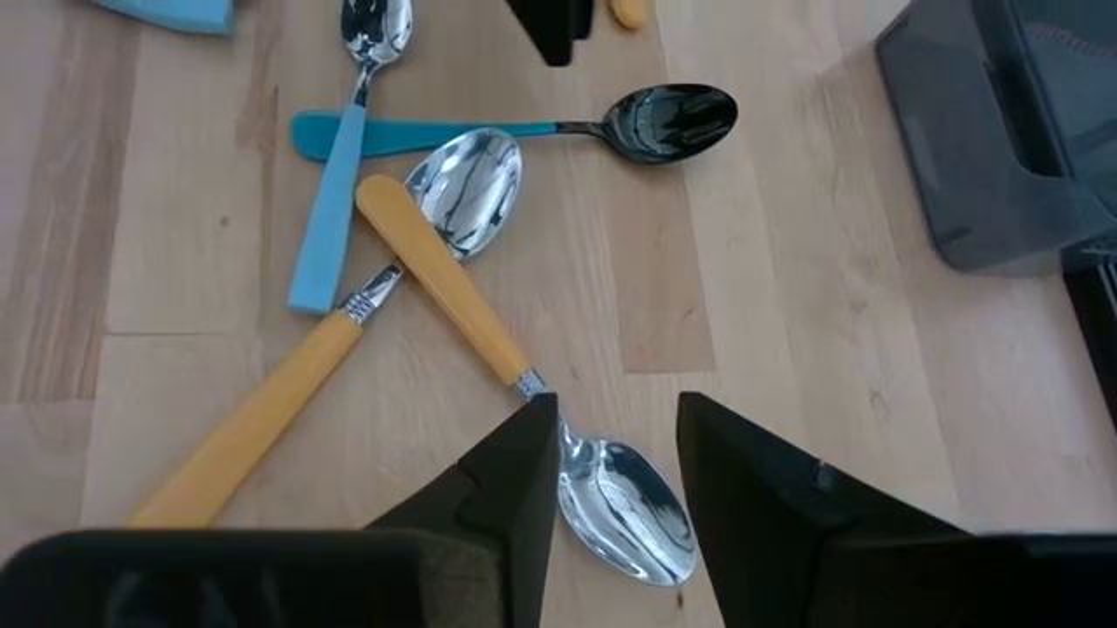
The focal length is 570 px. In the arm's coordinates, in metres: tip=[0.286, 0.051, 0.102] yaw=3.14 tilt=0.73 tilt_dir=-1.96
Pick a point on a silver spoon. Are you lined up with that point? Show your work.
Silver spoon: pixel (327, 246)
Spot straight below the gripper: (493, 452)
Gap right in the picture ≈ -0.066 m
Gap up in the picture ≈ 0.070 m
Picture right, in the arm's axes = (cos(yaw), sin(yaw)) = (cos(3.14), sin(3.14)) = (-1.000, 0.002)
Picture up, in the arm's axes = (-sin(yaw), cos(yaw)) = (-0.002, -1.000)
Move = gap right × picture right + gap up × picture up = -0.066 × (-1.000, 0.002) + 0.070 × (-0.002, -1.000) = (0.066, -0.070) m
Goal = tip + move = (0.286, 0.051) + (0.066, -0.070) = (0.352, -0.019) m
Length of the move = √(0.066² + (-0.070)²) = 0.096 m
Lined up (within 0.02 m)? 0.096 ≥ 0.02, so no
